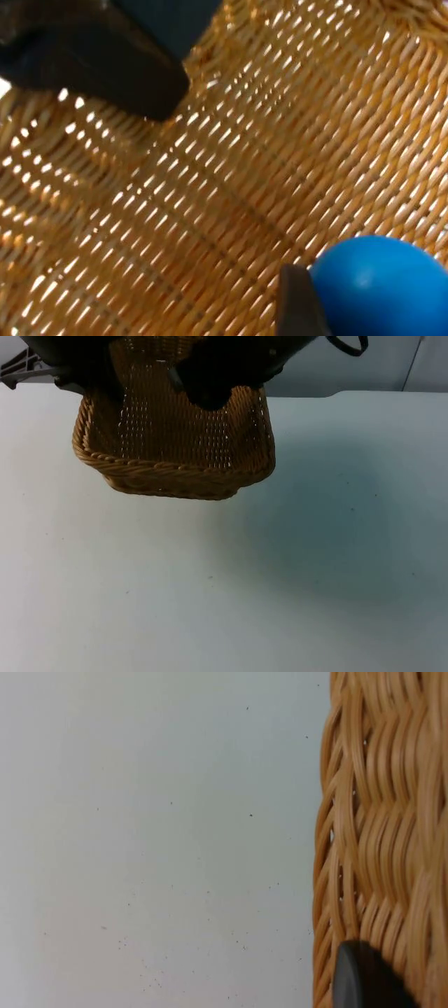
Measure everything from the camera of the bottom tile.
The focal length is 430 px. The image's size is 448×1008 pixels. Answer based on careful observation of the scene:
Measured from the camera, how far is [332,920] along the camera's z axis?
0.128m

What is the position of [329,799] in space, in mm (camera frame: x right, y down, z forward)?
(31, -15, 129)

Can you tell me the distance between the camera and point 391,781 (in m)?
0.109

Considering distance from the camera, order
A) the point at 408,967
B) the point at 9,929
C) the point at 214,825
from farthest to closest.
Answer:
the point at 214,825
the point at 9,929
the point at 408,967

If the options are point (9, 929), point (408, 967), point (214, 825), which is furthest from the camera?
point (214, 825)

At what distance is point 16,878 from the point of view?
216 millimetres

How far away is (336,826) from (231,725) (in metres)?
0.151

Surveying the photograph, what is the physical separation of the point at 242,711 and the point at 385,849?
6.77 inches

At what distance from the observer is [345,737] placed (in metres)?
0.120

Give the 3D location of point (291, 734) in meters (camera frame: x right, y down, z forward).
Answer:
(0.040, -0.070, 0.266)

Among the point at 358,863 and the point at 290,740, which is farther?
the point at 290,740

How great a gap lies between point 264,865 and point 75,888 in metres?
0.109

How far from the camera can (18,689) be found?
216 mm

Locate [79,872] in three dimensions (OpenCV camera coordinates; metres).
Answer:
(-0.077, 0.013, 0.228)

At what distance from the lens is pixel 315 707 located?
270 mm

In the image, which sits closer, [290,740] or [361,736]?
[361,736]

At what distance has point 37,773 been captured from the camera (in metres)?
0.220

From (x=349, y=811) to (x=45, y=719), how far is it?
0.172 m

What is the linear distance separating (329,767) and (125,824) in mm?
138

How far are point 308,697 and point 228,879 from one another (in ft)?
0.404

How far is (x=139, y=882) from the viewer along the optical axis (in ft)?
0.782

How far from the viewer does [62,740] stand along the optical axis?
0.735 ft

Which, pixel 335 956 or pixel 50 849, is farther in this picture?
pixel 50 849
